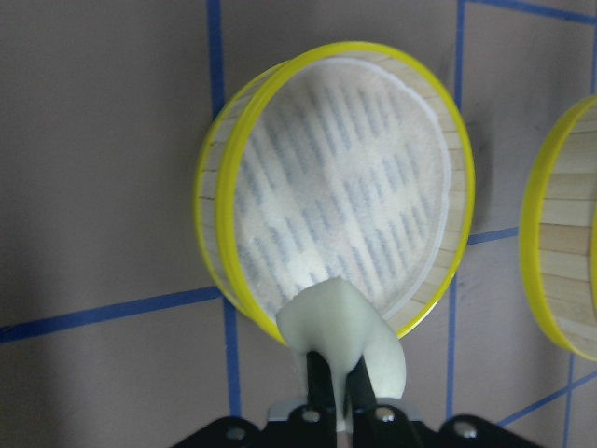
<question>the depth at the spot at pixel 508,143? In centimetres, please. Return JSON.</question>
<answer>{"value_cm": 46.1}</answer>
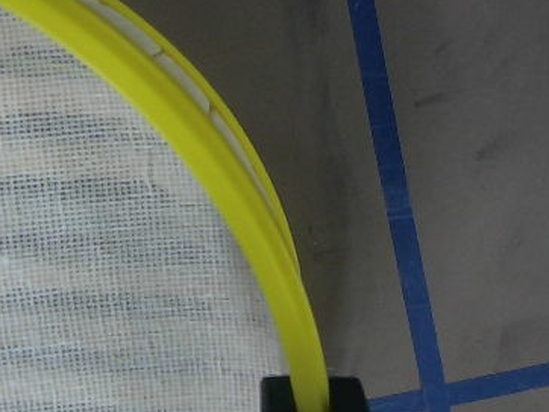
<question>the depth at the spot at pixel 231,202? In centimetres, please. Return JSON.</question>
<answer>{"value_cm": 13.8}</answer>
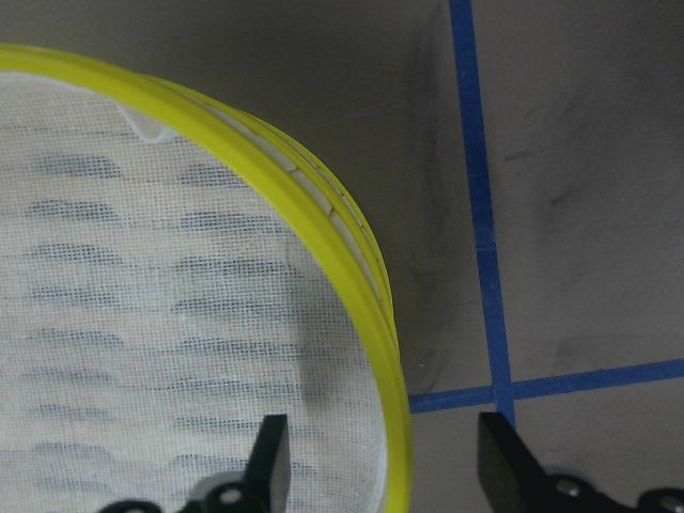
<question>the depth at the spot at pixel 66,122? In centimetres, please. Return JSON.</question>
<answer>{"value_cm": 14.2}</answer>
